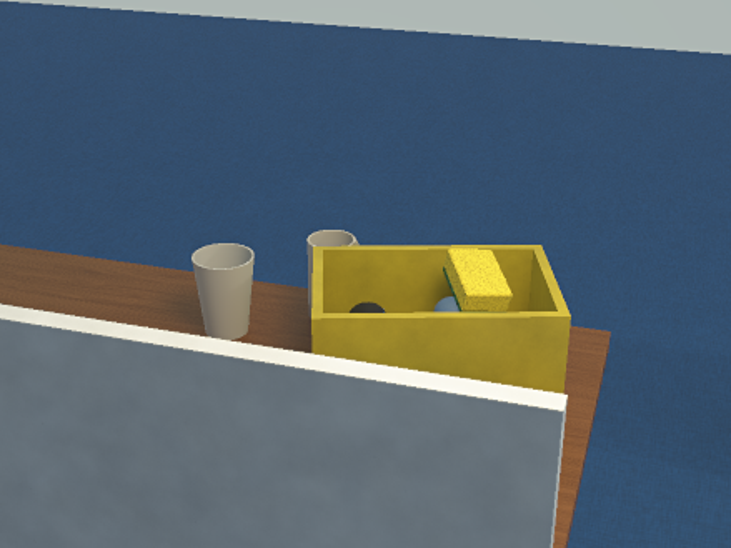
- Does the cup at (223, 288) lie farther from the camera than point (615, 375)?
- No.
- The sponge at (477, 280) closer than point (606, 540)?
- Yes.
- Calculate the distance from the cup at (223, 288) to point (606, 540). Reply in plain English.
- Going straight from the cup at (223, 288) to point (606, 540) covers 1.13 metres.
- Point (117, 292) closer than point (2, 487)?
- No.
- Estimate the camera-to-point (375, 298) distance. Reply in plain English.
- The range from the camera to point (375, 298) is 1.51 metres.
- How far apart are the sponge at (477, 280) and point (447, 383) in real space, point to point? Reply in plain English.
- The actual distance between the sponge at (477, 280) and point (447, 383) is close to 0.65 metres.
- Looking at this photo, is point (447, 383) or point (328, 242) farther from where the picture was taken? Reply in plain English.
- Seen from the camera, of point (447, 383) and point (328, 242) the further one is point (328, 242).
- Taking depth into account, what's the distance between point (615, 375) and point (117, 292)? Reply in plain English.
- The real-world distance between point (615, 375) and point (117, 292) is approximately 1.53 metres.
